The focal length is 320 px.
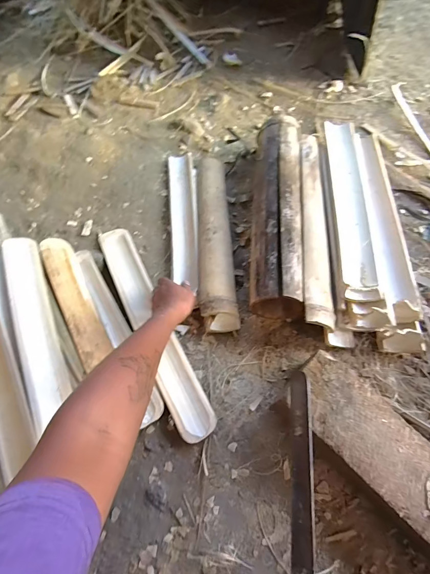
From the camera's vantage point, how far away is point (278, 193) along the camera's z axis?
64.3 cm

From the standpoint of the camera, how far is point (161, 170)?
832mm

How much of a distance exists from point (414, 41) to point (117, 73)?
37.87 inches

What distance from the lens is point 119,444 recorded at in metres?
0.277

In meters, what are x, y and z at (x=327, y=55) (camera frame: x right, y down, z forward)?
(0.350, -0.719, 0.983)

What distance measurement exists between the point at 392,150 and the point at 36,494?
3.153ft

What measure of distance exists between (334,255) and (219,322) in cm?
25.7

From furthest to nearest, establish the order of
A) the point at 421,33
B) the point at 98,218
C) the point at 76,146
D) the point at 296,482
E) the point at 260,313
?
the point at 421,33 > the point at 76,146 > the point at 98,218 > the point at 260,313 > the point at 296,482

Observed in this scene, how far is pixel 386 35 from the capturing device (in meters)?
1.039

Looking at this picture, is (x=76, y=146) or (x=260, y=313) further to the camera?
(x=76, y=146)

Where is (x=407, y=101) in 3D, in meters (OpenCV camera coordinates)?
(0.538, -0.518, 0.884)

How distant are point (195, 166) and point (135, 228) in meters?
0.231

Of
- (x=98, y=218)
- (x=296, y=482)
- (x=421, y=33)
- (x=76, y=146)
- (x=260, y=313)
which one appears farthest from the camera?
(x=421, y=33)

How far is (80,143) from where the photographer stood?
88.2 centimetres

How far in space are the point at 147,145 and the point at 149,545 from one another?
88.0 cm

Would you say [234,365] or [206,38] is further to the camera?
[206,38]

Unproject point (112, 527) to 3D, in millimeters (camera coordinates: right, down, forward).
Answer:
(-160, 374, 493)

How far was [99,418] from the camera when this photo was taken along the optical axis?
27.5 cm

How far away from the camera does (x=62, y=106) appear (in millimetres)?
976

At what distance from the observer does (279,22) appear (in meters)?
1.131

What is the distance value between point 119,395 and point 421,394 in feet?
1.688

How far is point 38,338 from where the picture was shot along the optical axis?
518 millimetres

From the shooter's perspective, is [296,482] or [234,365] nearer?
[296,482]
